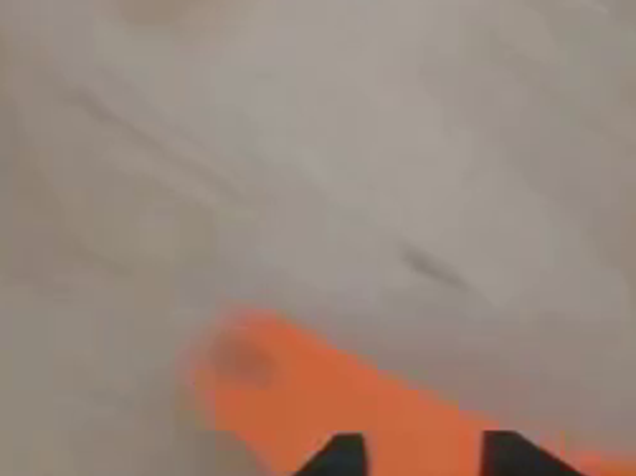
**i need the depth for the point at (x=8, y=338)
Measure in inches. Format: JSON**
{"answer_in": 8.2}

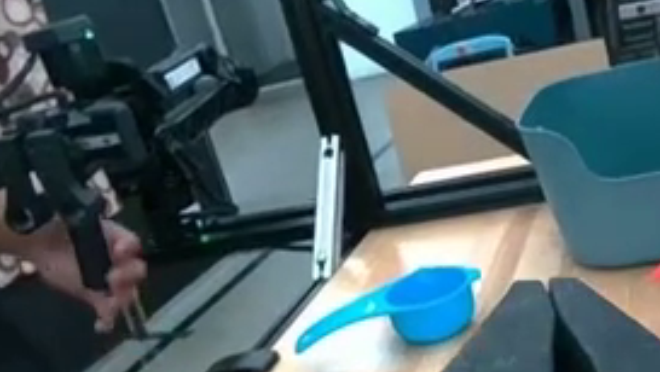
**i need the depth for the point at (x=591, y=363)
Measure in inches. Format: JSON**
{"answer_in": 3.0}

